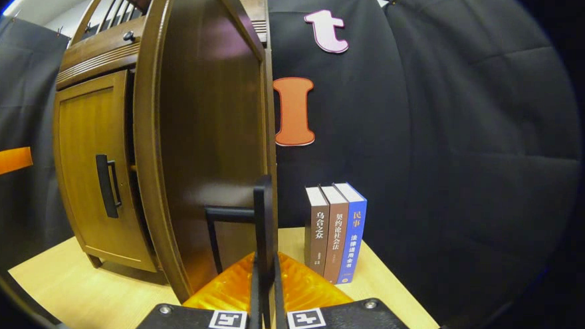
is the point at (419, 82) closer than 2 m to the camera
Yes.

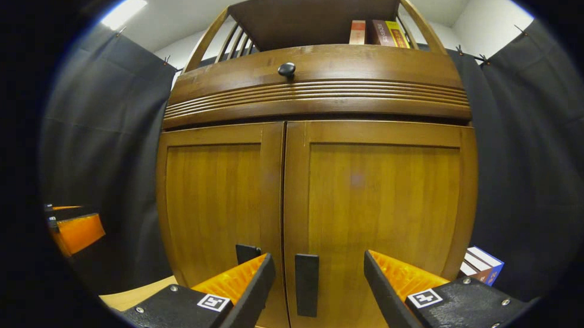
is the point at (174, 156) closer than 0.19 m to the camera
No.

